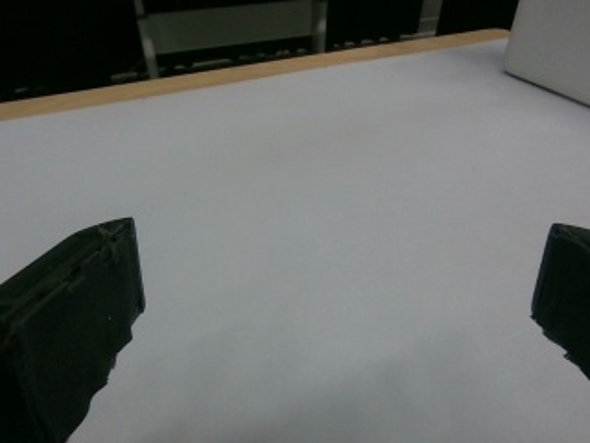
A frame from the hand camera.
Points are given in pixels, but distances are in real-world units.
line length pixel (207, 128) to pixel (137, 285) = 27cm
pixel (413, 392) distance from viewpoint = 17cm
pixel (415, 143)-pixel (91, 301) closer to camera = pixel (91, 301)
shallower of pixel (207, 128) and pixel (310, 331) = pixel (310, 331)
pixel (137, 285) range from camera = 9cm
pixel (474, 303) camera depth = 20cm
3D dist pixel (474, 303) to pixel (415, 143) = 16cm
